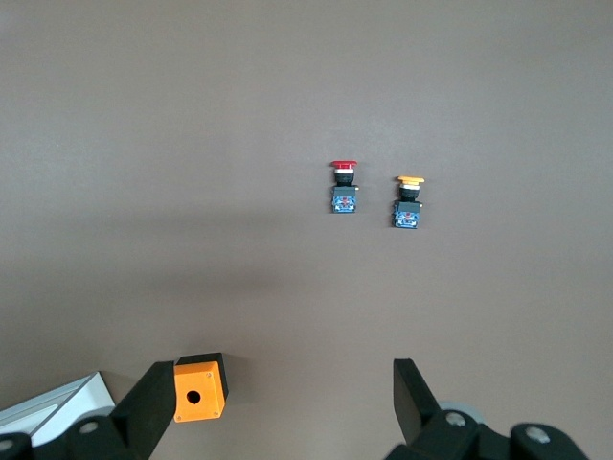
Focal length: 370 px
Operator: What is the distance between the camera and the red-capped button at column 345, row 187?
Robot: 553 millimetres
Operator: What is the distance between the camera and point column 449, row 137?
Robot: 567 millimetres
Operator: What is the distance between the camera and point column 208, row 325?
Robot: 613 millimetres
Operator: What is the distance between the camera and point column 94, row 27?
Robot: 546 millimetres
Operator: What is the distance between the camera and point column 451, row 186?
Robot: 578 millimetres
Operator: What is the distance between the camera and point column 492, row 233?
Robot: 588 millimetres
